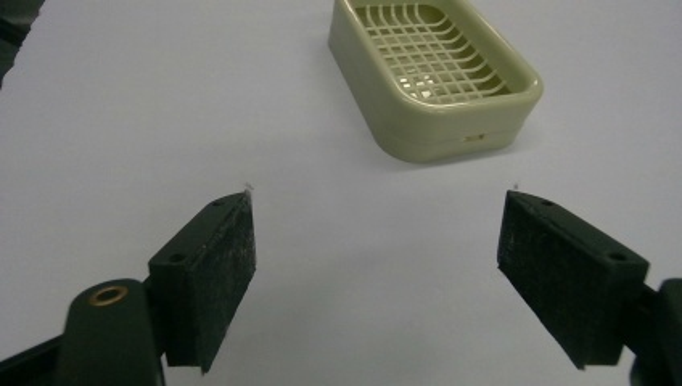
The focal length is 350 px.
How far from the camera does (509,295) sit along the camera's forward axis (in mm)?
142

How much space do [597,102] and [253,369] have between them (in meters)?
0.258

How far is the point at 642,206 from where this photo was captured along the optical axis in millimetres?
180

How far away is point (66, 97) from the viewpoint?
17.5 cm

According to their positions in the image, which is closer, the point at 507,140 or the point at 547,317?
the point at 547,317

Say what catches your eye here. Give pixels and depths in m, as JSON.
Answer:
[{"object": "dish", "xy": [435, 73], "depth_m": 0.196}]

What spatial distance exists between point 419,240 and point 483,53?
0.124m

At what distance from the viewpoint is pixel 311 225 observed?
0.491 ft

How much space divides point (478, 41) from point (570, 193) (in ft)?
0.333

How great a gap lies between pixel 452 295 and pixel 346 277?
4.3cm

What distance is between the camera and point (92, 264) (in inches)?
5.08

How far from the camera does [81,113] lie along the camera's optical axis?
0.170m

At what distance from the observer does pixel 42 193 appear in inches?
5.64

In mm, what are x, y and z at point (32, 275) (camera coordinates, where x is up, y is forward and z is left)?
(-30, 124, 110)

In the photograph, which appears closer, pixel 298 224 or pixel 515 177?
pixel 298 224

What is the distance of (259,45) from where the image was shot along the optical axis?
0.720 feet

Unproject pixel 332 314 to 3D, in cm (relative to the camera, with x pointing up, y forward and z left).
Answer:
(-4.5, 12.9, 0.3)

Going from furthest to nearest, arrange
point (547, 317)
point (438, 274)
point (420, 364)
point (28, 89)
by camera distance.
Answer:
point (28, 89) → point (438, 274) → point (420, 364) → point (547, 317)
